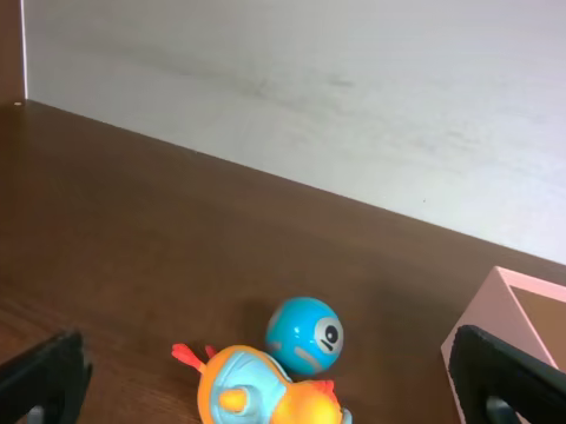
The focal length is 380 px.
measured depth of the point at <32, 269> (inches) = 12.8
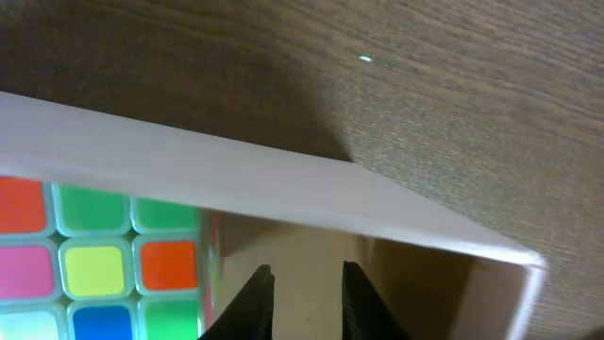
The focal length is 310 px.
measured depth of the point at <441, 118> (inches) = 6.1
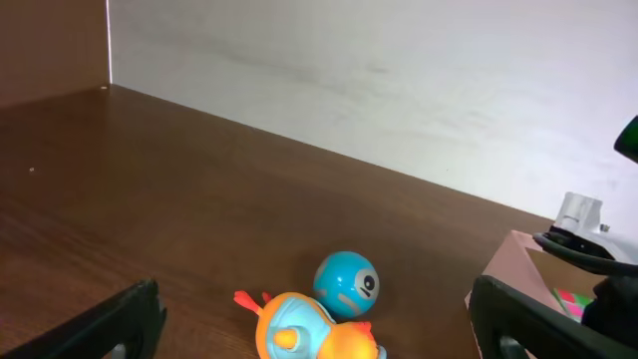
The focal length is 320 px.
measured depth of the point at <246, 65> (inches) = 23.8
